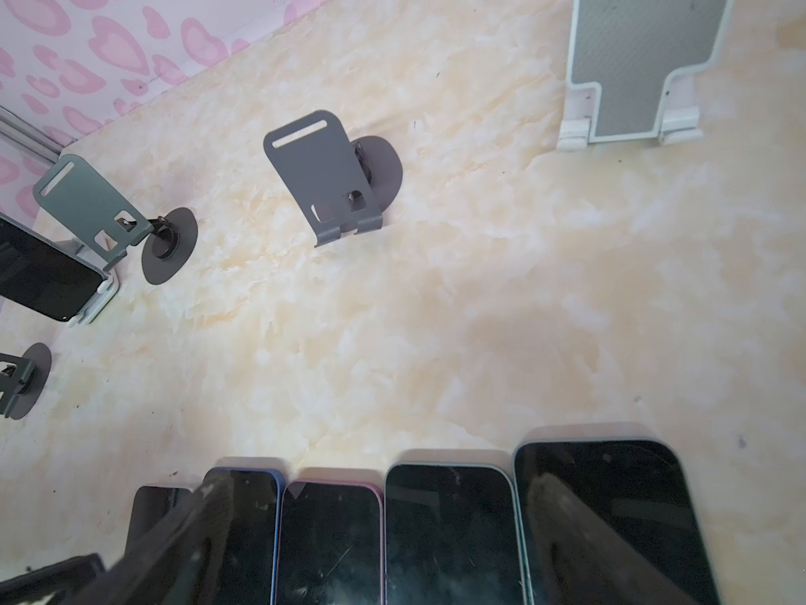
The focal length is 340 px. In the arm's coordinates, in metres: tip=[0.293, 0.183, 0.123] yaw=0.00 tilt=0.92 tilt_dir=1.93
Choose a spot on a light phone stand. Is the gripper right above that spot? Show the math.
Light phone stand: pixel (101, 303)
Going straight down, the gripper lands at: (455, 471)
Error right in the picture ≈ -0.383 m
Error up in the picture ≈ 0.155 m
Picture right, in the arm's axes = (cos(yaw), sin(yaw)) = (cos(0.00), sin(0.00)) = (1.000, 0.000)
Picture up, in the arm's axes = (-sin(yaw), cos(yaw)) = (0.000, 1.000)
Move = error right * picture right + error up * picture up = -0.383 * (1.000, 0.000) + 0.155 * (0.000, 1.000) = (-0.383, 0.155) m
Goal = tip + move = (0.293, 0.183) + (-0.383, 0.155) = (-0.090, 0.338) m
Distance to move = sqrt((-0.383)^2 + 0.155^2) = 0.413 m
Lined up (within 0.02 m)? 0.413 >= 0.02, so no
